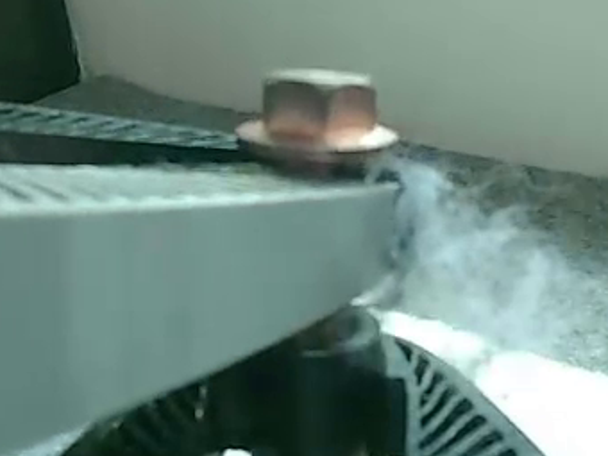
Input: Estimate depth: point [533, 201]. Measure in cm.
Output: 47.5cm
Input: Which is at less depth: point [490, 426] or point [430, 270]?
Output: point [490, 426]
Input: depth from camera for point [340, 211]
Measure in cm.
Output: 9.4cm
